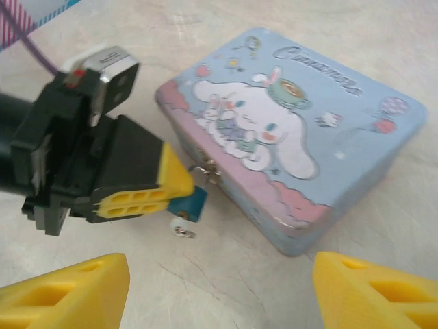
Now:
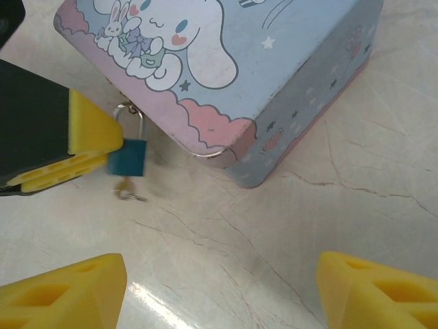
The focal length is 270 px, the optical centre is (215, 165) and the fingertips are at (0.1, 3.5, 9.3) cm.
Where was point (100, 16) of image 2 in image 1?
[199, 102]
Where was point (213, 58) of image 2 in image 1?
[298, 156]
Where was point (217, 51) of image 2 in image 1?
[301, 152]
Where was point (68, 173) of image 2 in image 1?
[139, 205]
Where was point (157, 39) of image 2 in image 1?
[251, 131]
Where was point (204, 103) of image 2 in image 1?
[291, 188]
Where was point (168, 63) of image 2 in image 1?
[261, 151]
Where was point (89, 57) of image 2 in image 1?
[188, 129]
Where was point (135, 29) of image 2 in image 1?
[231, 119]
